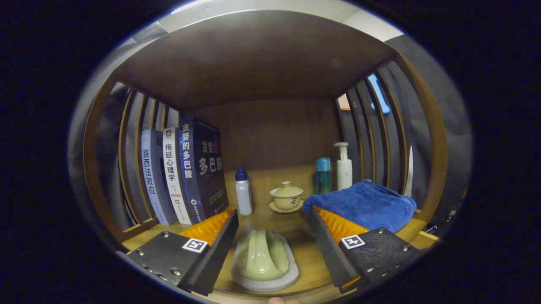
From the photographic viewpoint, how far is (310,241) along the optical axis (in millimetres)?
182

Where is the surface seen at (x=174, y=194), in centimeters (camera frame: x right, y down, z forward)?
(-20.8, 8.8, 22.6)

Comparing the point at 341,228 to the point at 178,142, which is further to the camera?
the point at 178,142

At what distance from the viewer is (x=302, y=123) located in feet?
1.359

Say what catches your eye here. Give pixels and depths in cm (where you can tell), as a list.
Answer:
- blue towel (367, 204): 18.6 cm
- small white bottle (243, 192): 30.3 cm
- lidded teacup (287, 196): 29.2 cm
- countertop (308, 261)
- pale green dish (261, 256): 10.3 cm
- teal bottle (323, 175): 33.3 cm

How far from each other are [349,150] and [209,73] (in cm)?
43.8

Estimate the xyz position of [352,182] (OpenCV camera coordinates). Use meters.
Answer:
(0.241, 0.087, 0.369)

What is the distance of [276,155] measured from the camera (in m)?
0.408

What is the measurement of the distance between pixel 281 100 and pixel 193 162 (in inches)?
13.15

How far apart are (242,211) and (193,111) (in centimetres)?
38.9

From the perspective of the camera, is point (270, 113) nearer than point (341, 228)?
No

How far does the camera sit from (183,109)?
1.177 feet

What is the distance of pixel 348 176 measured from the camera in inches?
13.25

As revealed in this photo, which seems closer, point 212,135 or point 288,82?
point 288,82

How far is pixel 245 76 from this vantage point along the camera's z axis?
255 mm

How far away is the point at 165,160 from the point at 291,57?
0.348 metres

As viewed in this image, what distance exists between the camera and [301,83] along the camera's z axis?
30.9 centimetres

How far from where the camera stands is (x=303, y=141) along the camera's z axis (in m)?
0.414
